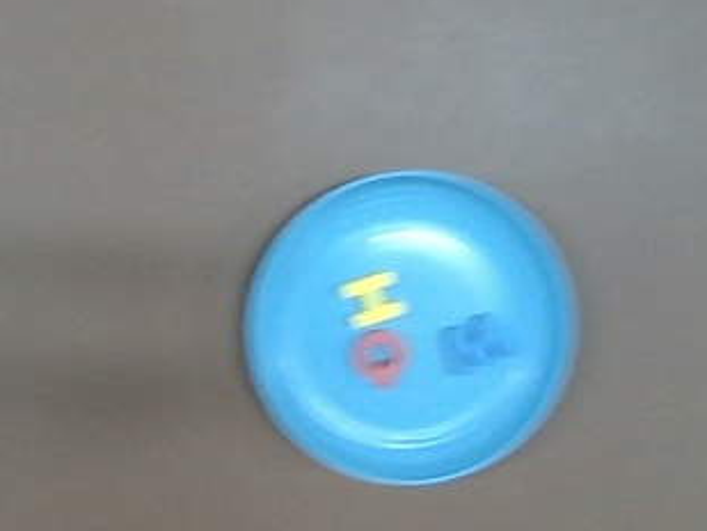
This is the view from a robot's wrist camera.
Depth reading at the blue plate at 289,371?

approximately 56.5 centimeters

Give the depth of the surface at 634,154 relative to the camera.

approximately 57.2 centimeters

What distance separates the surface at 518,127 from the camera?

approximately 56.6 centimeters

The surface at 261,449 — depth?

approximately 58.3 centimeters

